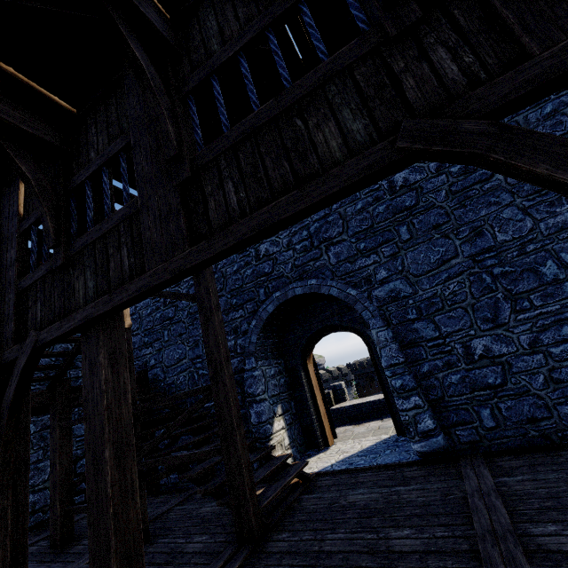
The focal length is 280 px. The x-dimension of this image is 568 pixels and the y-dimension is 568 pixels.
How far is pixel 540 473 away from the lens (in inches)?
145

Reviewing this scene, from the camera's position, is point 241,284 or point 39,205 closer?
point 39,205

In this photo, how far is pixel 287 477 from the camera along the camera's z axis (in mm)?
5016

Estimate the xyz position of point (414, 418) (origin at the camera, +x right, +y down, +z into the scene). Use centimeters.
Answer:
(229, 235, 496)

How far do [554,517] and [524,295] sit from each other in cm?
313

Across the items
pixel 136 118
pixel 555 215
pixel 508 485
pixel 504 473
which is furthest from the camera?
pixel 555 215

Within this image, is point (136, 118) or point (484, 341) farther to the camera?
point (484, 341)

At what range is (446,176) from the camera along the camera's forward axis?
5.58m

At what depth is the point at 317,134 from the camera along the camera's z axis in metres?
2.07

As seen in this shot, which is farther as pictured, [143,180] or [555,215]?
[555,215]

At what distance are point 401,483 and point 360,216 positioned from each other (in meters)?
4.94

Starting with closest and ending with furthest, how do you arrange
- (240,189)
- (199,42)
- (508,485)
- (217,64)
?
(240,189) → (217,64) → (199,42) → (508,485)

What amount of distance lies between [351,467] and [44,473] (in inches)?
327

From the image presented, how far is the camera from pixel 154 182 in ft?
9.12

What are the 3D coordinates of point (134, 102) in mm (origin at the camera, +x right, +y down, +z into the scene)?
(-1680, -2040, 3191)

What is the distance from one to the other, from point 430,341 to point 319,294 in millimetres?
2474

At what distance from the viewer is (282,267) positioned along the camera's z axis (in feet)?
22.9

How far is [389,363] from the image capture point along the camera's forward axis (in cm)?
529

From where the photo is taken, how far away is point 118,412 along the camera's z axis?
2861 mm

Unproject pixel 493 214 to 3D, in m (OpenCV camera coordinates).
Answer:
(3.78, -1.26, 5.12)

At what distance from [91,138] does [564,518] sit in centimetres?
672

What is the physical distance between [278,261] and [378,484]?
15.9 feet

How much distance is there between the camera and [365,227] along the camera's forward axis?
6.18 m
